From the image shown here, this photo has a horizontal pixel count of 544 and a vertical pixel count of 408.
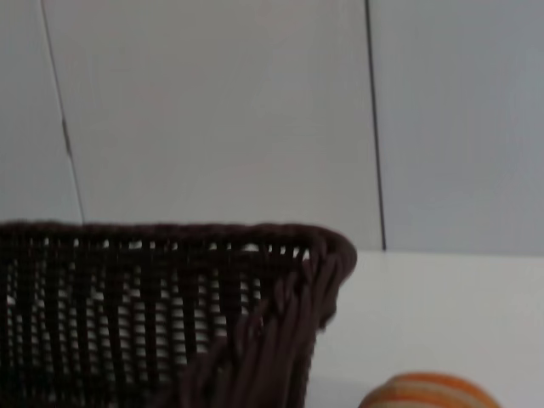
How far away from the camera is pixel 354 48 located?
0.54 meters

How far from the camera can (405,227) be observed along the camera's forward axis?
580 millimetres

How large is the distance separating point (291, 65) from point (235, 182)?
0.16 m

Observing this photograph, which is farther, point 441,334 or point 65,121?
point 65,121

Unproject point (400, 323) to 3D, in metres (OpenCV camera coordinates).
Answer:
(0.112, 0.108, 0.472)

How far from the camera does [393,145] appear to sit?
21.81 inches

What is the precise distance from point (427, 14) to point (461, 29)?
3.5 centimetres

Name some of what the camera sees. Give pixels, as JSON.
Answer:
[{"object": "bread", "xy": [428, 391]}]

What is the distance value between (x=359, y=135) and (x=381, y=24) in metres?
0.12

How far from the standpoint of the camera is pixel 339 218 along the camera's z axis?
0.60m

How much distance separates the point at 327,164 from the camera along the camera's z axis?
0.59 meters

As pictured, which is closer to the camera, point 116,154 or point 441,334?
point 441,334

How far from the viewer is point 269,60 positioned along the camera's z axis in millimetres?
571

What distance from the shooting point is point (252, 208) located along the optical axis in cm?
63.8

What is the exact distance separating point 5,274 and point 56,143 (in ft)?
1.09

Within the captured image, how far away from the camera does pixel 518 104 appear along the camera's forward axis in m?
0.50

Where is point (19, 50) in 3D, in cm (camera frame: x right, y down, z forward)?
(-33.9, -20.3, 68.1)
